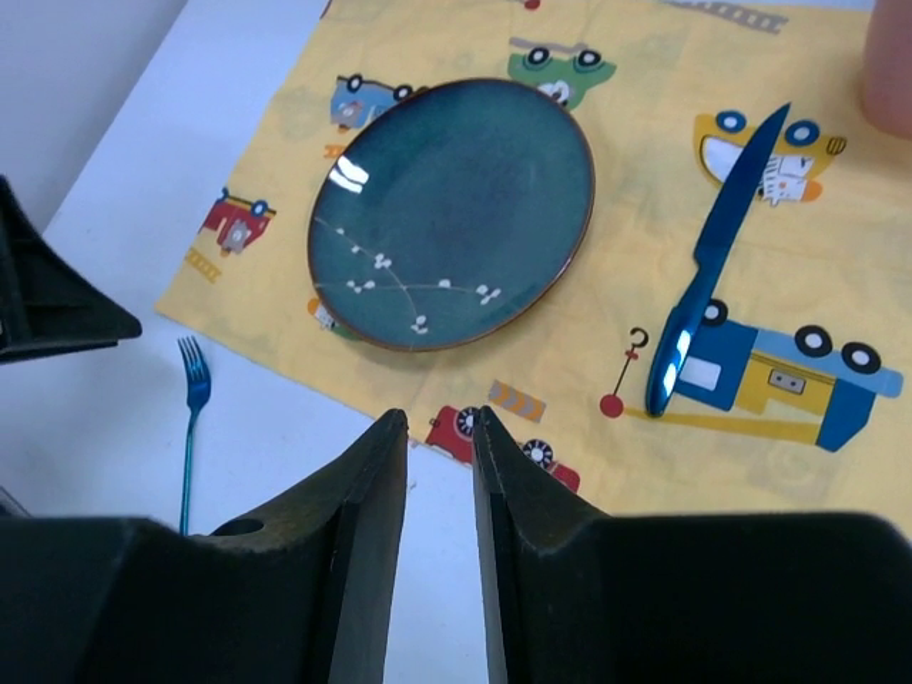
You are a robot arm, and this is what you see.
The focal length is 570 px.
Please estimate the fingertips' distance from the pink ceramic mug. Reply in plain English. -> The gap is 0.305 metres.
Does the TCP fall short of the blue knife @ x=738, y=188 after 0.1 metres along its heading? Answer yes or no. -> Yes
Please find the distance between the dark blue fork and the gripper's fingertips. Reply in plain English. -> The gap is 0.378 metres.
gripper has to go right for the blue knife? Answer yes or no. -> Yes
What is the distance that the fingertips are from the plate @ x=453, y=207? Reply in plain English. -> 0.286 metres, roughly.
